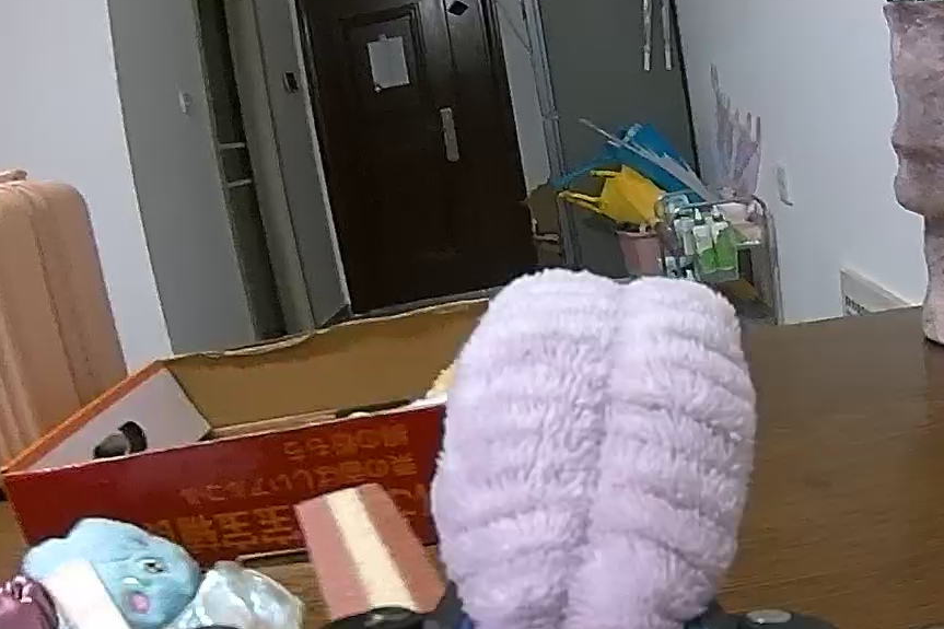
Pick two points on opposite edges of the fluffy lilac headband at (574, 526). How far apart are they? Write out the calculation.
Physical span ≈ 4.5 cm
Edges: (434, 514), (735, 540)
Span in pixels = sqrt((735 - 434)^2 + (540 - 514)^2) = 302 px
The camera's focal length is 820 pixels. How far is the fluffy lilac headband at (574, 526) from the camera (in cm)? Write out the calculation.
Depth = focal length * physical span / span in pixels = 820 * 4.5 / 302 = 12.2 cm
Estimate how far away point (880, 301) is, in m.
1.320
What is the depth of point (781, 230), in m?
1.951
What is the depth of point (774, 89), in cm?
177.1
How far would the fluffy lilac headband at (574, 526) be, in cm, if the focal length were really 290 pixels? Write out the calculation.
Depth = focal length * physical span / span in pixels = 290 * 4.5 / 302 = 4.3 cm
